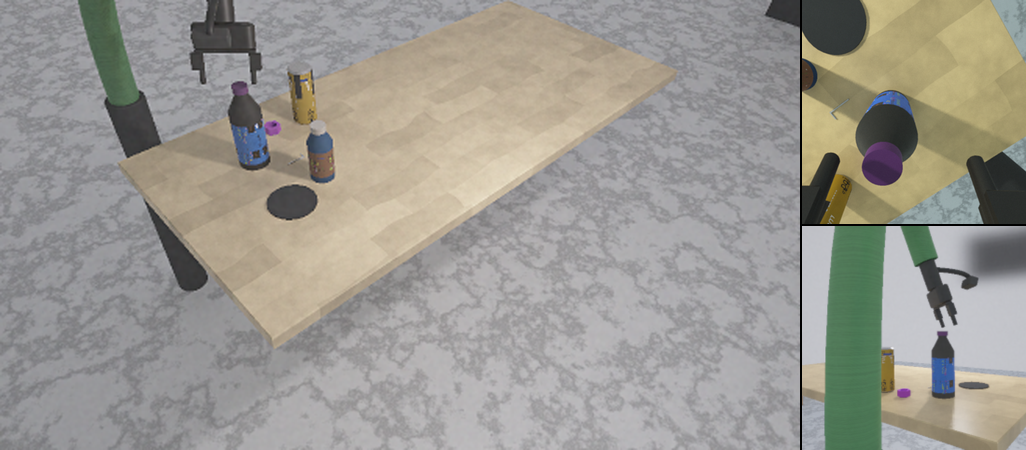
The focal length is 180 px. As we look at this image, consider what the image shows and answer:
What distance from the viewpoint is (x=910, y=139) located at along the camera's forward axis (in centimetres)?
17.1

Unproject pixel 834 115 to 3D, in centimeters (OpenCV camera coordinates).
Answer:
(-13.4, 0.6, 29.9)

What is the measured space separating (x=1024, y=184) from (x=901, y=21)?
0.438 m

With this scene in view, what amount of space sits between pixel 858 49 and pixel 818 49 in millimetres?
61

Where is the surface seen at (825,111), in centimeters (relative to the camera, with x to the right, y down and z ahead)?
(-15.0, -0.1, 29.6)

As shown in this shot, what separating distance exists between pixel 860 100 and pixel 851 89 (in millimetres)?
22

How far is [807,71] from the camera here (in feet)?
0.821

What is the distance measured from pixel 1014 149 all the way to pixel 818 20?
1147 millimetres

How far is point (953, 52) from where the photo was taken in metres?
0.290

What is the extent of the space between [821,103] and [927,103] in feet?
0.585

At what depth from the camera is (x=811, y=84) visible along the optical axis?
0.267 metres

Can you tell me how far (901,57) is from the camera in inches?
11.22

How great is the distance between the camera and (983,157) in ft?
1.126

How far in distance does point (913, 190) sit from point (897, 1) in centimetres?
32.3

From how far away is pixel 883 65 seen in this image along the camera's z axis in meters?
0.285

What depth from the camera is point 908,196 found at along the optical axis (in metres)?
0.352

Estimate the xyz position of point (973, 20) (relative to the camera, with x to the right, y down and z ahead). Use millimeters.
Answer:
(88, -138, 281)

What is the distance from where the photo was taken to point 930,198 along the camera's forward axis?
44.49 inches
